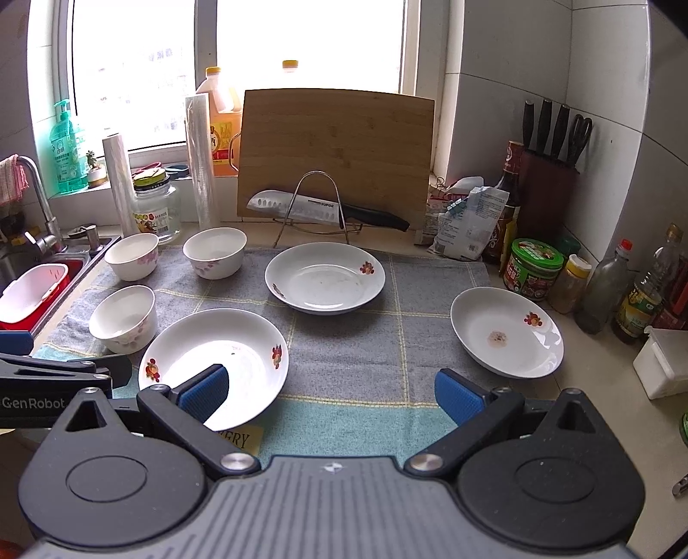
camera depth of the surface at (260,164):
55.1 centimeters
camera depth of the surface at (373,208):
56.6 centimeters
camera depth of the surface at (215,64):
54.8 centimeters
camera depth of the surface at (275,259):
51.2 centimeters
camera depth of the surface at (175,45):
56.7 centimeters
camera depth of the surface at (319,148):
53.6 centimeters
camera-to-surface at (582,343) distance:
41.2 centimeters
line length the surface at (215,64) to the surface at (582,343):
91.6 centimeters
